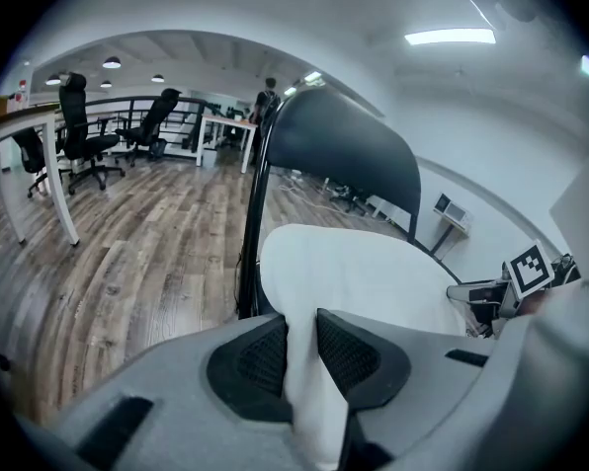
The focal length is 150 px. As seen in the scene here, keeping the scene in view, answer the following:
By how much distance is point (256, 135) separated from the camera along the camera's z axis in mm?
2351

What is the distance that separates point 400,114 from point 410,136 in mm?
649

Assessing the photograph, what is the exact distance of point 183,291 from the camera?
0.557 meters

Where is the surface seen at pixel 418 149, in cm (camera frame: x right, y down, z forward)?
(229.3, -162.6, 206.5)

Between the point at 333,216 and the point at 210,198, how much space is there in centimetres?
140.6

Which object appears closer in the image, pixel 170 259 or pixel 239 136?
pixel 170 259

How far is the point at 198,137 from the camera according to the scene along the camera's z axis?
1941mm

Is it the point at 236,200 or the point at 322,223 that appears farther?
the point at 322,223

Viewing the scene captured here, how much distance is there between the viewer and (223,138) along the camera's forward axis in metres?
3.949

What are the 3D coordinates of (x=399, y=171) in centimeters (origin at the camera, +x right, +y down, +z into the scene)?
(24.9, -15.5, 29.6)

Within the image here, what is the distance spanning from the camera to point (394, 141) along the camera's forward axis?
0.907 feet

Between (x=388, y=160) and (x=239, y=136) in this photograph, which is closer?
(x=388, y=160)

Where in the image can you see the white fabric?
[300, 379]

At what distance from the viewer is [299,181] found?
2892mm

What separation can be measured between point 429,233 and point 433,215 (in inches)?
12.63

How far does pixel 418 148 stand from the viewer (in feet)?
6.757

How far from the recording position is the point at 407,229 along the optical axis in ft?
8.027

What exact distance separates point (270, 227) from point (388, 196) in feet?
3.192
